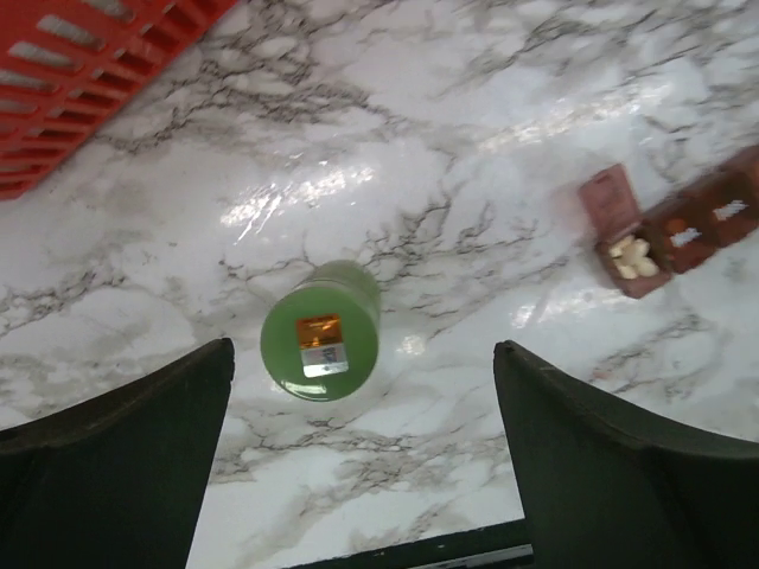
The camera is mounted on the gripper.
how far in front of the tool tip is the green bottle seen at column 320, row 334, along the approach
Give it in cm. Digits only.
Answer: 2.9
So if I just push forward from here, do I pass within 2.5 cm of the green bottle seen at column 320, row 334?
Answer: no
